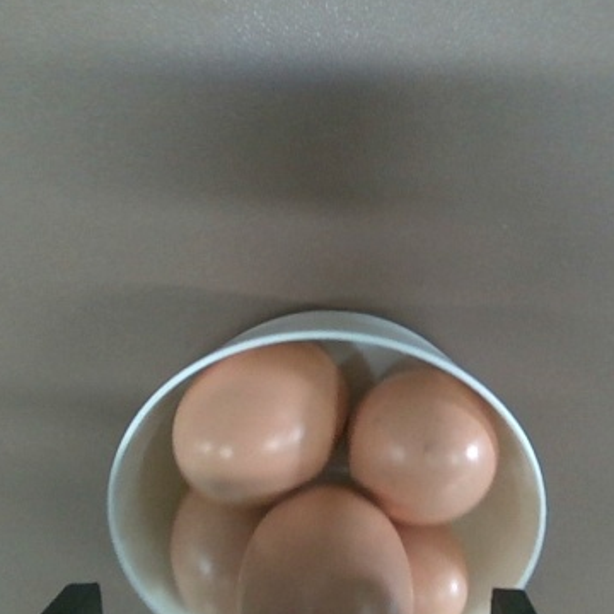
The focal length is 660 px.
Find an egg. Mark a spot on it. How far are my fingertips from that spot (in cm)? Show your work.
Where the fingertips would meet: pixel (303, 604), depth ≈ 16.4 cm
Egg: pixel (326, 573), depth ≈ 15.2 cm
Forward = object depth − fingertip depth = 15.2 − 16.4 = -1.2 cm
Right of the fingertips ≈ 0.6 cm
Down from the fingertips ≈ -1.1 cm
Straight-line distance = √(forward² + right² + down²) = √((-1.2)² + 0.6² + (-1.1)²) = 1.7 cm
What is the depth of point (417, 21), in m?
0.169
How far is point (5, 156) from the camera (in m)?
0.184
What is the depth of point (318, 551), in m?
0.155
